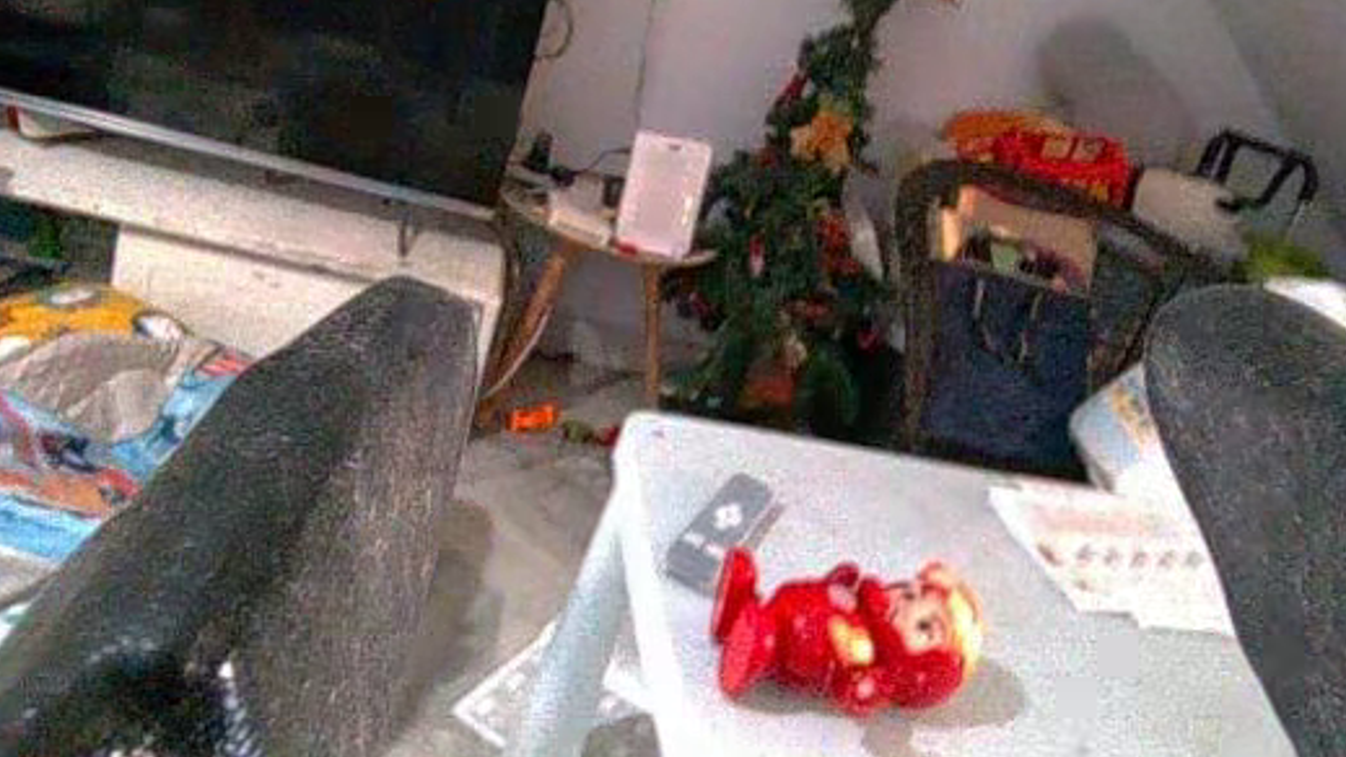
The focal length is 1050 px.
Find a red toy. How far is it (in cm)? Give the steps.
Location: (854, 639)
Endpoints: (714, 624), (978, 645)
Size in the image = sqrt((978 - 714)^2 + (645 - 624)^2) = 265 px
True size: about 17.0 cm
Depth = focal length * true size / size in the image = 1050 * 17.0 / 265 = 67.4 cm
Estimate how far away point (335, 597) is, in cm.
6.6
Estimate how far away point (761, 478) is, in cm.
92.5
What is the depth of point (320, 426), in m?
0.070
